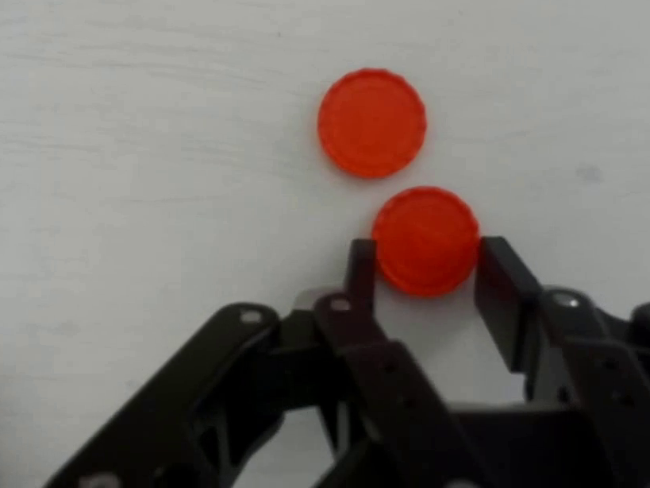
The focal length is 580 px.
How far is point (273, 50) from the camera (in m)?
0.171
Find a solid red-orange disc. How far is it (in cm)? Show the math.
Location: (425, 234)
Opposite edges: (425, 187), (425, 296)
Size in the image = 296 − 187 = 109 px
Physical size ≈ 3.1 cm
Distance from the camera = focal length × physical size / size in the image = 580 × 3.1 / 109 = 16.5 cm
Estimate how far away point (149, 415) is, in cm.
9.3
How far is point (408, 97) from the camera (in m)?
0.168
